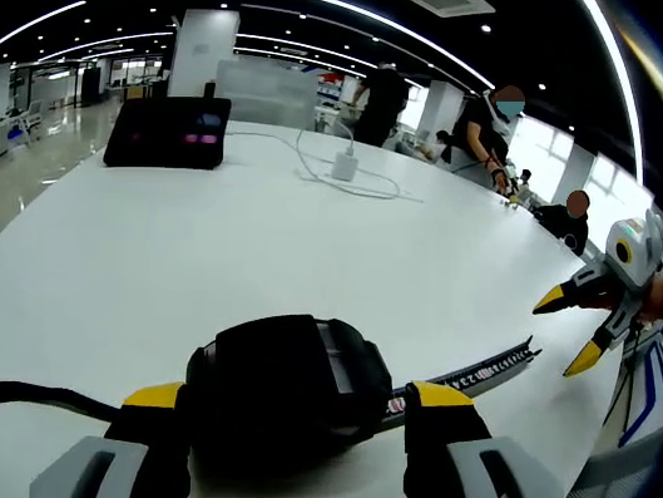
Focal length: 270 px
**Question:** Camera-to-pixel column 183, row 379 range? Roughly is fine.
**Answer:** About 13 cm.

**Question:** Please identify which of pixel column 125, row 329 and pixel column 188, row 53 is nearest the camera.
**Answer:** Pixel column 125, row 329.

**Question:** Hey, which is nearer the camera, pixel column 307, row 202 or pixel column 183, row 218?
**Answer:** Pixel column 183, row 218.

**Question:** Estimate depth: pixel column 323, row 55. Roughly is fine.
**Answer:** About 512 cm.

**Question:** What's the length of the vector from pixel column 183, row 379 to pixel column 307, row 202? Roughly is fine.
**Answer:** About 31 cm.

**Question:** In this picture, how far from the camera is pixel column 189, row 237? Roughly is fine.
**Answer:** About 25 cm.

